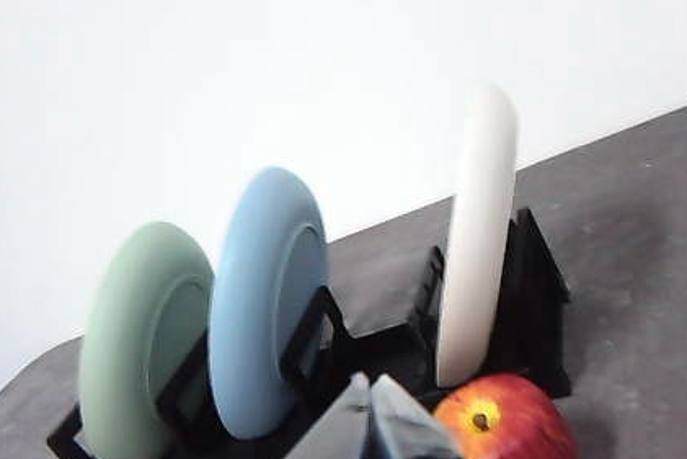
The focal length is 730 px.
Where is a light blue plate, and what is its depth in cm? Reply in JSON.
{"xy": [273, 254], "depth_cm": 46.3}
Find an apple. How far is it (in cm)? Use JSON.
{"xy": [513, 436], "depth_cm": 35.3}
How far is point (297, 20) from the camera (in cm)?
79.4
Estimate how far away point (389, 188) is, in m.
0.863
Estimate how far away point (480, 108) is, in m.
0.409
